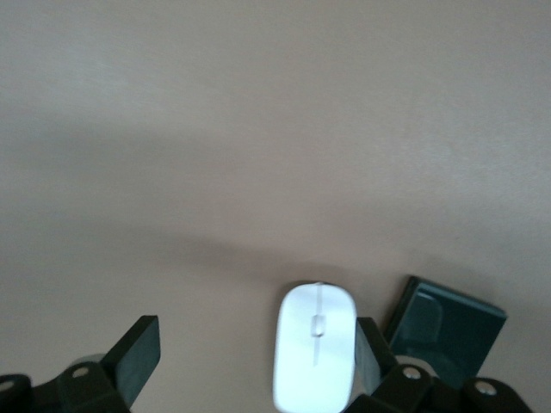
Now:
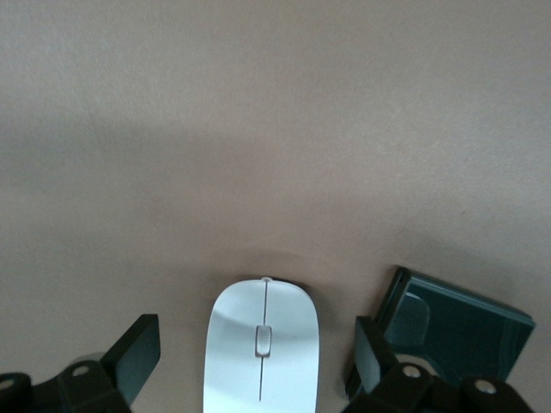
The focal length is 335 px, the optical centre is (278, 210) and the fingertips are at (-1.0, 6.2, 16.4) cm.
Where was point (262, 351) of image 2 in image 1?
[317, 332]
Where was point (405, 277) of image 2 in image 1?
[416, 283]
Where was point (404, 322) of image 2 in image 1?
[418, 320]
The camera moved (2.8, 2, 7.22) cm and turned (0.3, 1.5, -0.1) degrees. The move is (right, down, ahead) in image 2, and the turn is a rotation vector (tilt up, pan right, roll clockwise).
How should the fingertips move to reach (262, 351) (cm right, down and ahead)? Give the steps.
Match in image 1: (317, 332)
Lens distortion: small
Corrected for the turn = (317, 332) rotated by (-0.3, -1.5, 0.1) degrees = (308, 334)
Disparity in x = 308 - 262 = 46 px
Pixels from centre = 308 - 278 = 30 px
Depth = (focal length · move right - pixels from centre · move ahead) / disparity = (335 · 2.8 - 30 · 7.22) / 46 = (938 - 216.6) / 46 = 721.4 / 46 = 15.7 cm
Right of the camera = (x - centre x) · depth / focal length = (262 - 278) · 15.7 / 335 = -0.7 cm
Down from the camera = (y - centre y) · depth / focal length = (351 - 210) · 15.7 / 335 = 6.6 cm
From the fingertips = (right, down, depth) - fingertips = (-0.7, 6.6, 15.7) - (-1.0, 6.2, 16.4) = (0.3, 0.4, -0.7) cm
Is that point where the fingertips would close? yes
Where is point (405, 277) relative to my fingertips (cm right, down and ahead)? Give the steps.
Match in image 1: (416, 283)
Lens distortion: small
Corrected for the turn = (416, 283) rotated by (-0.3, -1.5, 0.1) degrees = (406, 284)
Disparity in y = 284 - 277 = 7 px, too small to triangulate
Estimated depth ≈ 16.7 cm
Right of the camera = (x - centre x) · depth / focal length = (405 - 278) · 16.7 / 335 = 6.3 cm
Down from the camera = (y - centre y) · depth / focal length = (277 - 210) · 16.7 / 335 = 3.3 cm
From the fingertips = (right, down, depth) - fingertips = (6.3, 3.3, 16.7) - (-1.0, 6.2, 16.4) = (7.3, -2.9, 0.3) cm
Is that point where the fingertips would close? no
